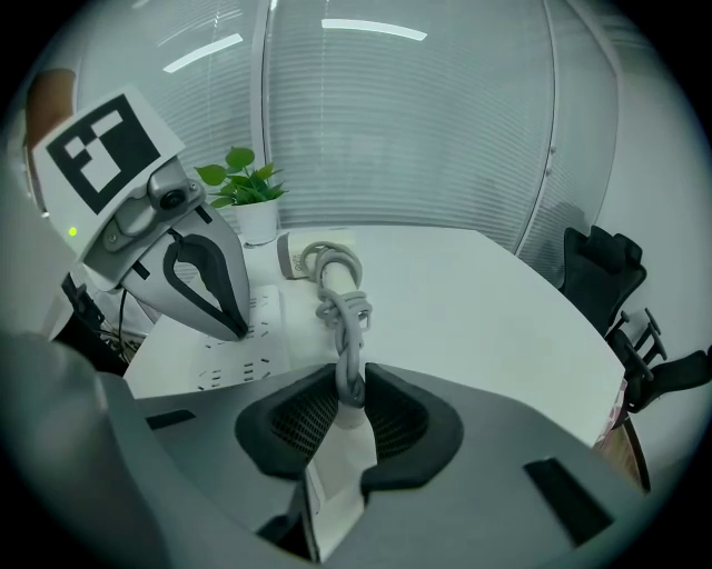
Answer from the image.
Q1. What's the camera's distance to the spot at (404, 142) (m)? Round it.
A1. Approx. 0.40 metres

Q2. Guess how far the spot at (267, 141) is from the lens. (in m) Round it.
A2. Approx. 0.35 metres

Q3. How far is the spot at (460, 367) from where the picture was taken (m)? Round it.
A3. Approx. 0.15 metres

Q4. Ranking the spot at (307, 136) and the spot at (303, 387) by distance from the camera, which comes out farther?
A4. The spot at (307, 136)

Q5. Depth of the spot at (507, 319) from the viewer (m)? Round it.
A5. Approx. 0.20 metres

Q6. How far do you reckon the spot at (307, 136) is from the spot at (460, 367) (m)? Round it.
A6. Approx. 0.59 metres

